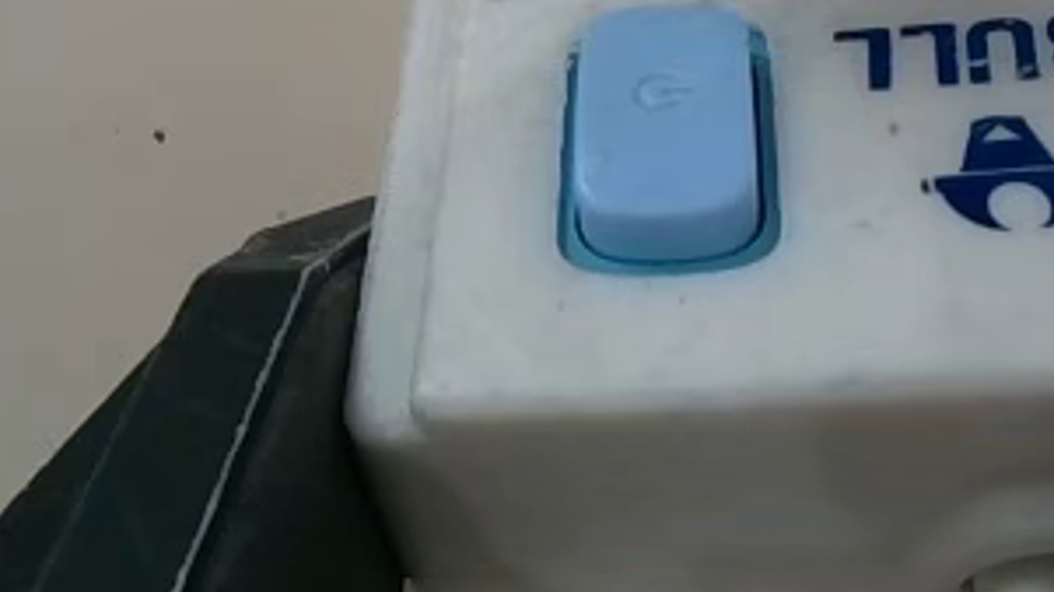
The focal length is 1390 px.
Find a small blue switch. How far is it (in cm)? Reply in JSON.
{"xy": [660, 82], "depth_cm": 8.0}
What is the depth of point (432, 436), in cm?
7.1
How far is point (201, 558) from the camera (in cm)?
6.0
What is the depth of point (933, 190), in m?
0.077
